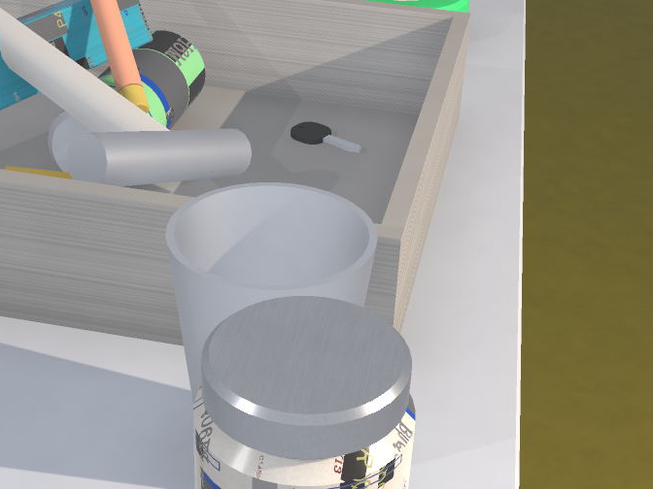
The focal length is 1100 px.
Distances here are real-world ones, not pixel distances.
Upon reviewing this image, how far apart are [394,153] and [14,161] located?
23.2 cm

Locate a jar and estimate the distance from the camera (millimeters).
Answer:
(304, 400), 279 millimeters

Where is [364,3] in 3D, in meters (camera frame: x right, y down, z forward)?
(0.025, -0.159, 0.723)

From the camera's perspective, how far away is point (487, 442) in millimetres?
469

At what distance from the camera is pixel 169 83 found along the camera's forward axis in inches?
26.38

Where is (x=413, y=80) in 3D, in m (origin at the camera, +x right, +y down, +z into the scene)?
(0.059, -0.111, 0.738)

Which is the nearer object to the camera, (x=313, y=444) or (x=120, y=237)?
(x=313, y=444)

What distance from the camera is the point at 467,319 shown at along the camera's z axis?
1.795ft

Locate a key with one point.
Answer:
(320, 136)

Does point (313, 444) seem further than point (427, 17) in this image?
No

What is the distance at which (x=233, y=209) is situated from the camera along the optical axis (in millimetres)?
431

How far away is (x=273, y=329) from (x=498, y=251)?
1.050 feet

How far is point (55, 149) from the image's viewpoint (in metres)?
0.624

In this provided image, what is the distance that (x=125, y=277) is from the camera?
1.658ft

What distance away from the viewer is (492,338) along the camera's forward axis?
534 mm

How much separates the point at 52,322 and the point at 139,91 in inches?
5.94

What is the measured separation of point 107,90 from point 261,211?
7.33 inches

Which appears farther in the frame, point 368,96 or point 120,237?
point 368,96

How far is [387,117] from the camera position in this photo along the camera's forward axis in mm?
742

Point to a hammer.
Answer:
[101,111]
